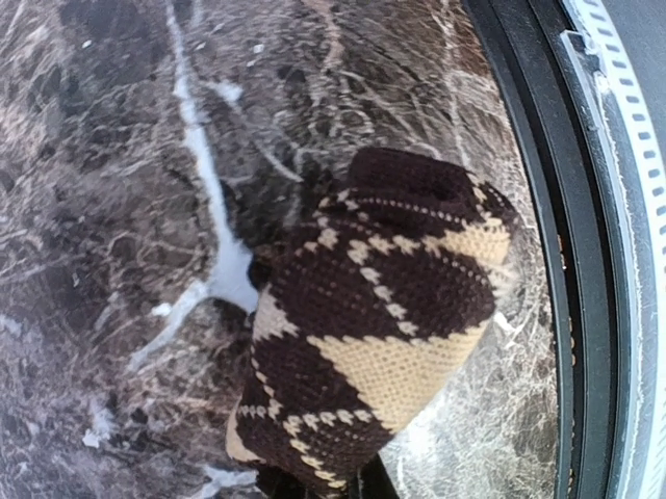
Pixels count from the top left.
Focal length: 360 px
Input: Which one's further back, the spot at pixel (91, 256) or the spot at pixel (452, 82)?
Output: Looks like the spot at pixel (452, 82).
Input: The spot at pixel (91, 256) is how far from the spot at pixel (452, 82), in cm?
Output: Somewhere around 14 centimeters.
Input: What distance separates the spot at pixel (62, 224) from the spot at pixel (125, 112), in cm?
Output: That's roughly 4 centimeters.
